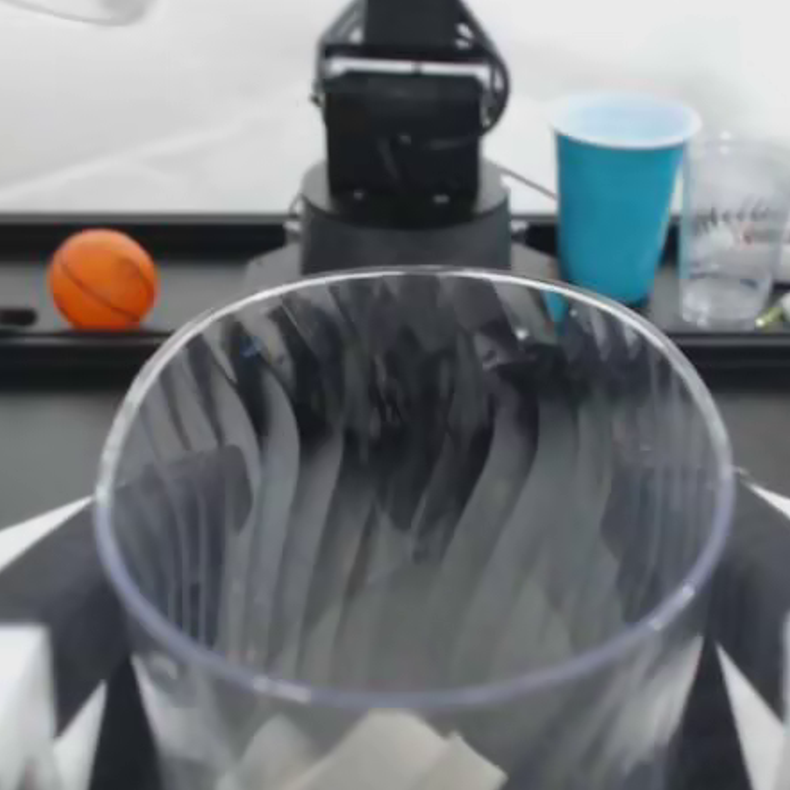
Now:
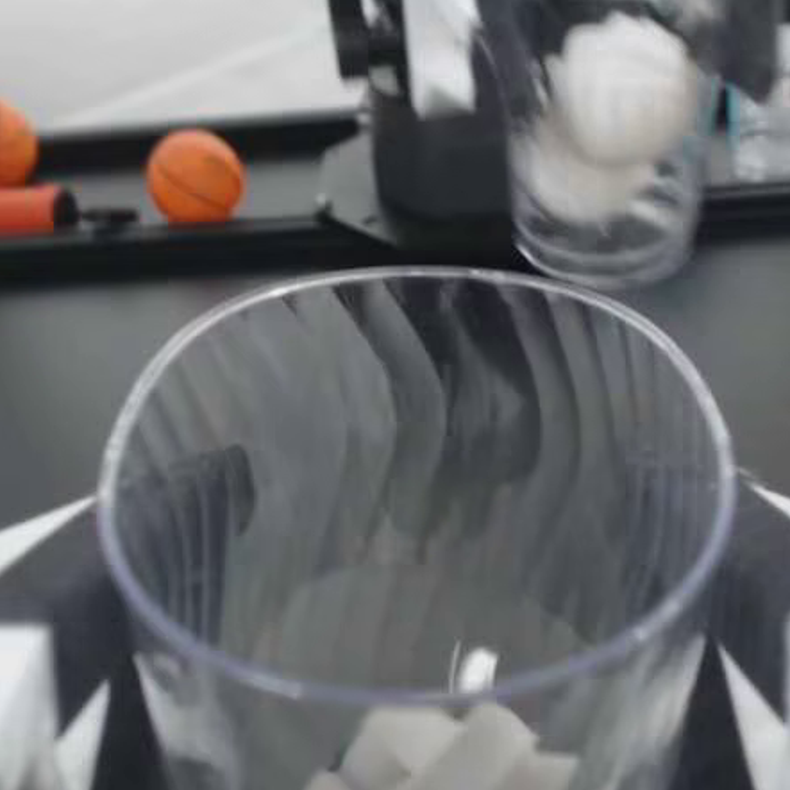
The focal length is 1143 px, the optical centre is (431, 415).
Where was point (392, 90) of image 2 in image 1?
[322, 204]
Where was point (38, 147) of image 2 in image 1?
out of view
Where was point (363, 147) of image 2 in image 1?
[292, 257]
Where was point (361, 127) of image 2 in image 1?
[290, 237]
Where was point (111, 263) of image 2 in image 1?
[1, 370]
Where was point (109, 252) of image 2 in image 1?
[3, 356]
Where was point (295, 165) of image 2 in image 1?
[214, 275]
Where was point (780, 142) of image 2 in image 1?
[728, 287]
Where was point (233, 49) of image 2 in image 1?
[156, 140]
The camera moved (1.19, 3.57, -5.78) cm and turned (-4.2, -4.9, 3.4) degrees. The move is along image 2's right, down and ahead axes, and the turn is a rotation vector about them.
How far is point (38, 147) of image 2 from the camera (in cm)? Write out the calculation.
Match in image 1: out of view, so can't triangulate
Depth ≈ 83.9 cm
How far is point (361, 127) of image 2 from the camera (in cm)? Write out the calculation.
Match in image 1: (290, 237)
Lens distortion: small
With the camera's turn undone = (290, 237) rotated by (4.2, 4.9, -3.4) degrees = (374, 158)
Shift in y = 158 − 127 = 31 px
Pixels from centre = 158 − 415 = -257 px
Depth = (focal length × move down − pixels from centre × move ahead) ÷ shift = (1143 × 3.57 − (-257) × (-5.78)) ÷ 31 = (4080.51 − 1485.46) ÷ 31 = 2595.05 ÷ 31 = 83.7 cm
